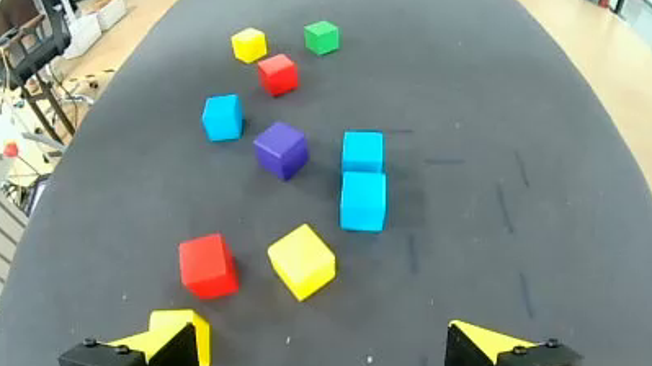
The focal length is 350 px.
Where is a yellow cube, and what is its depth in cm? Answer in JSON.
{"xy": [299, 257], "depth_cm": 20.7}
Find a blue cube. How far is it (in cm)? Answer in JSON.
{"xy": [365, 196], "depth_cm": 23.3}
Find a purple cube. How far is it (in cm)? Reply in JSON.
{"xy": [281, 147], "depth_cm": 26.0}
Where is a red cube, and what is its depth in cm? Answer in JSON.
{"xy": [205, 258], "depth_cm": 20.8}
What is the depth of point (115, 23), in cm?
240.7
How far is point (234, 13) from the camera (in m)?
0.483
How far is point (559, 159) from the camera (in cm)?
28.8
